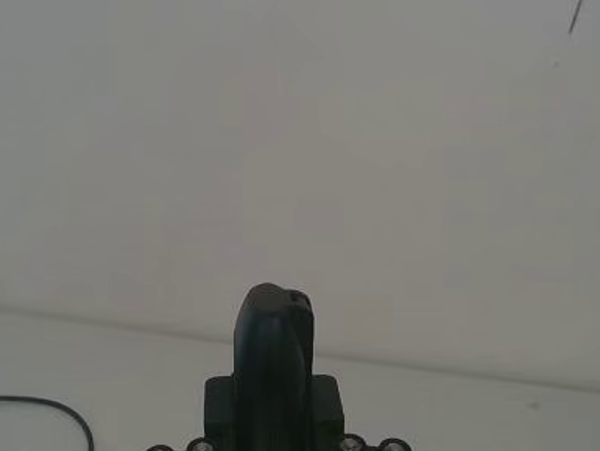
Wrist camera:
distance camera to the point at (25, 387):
538 mm
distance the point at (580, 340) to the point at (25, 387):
514 mm
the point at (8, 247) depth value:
668 mm
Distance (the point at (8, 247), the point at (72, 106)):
190 mm
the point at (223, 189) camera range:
596 mm
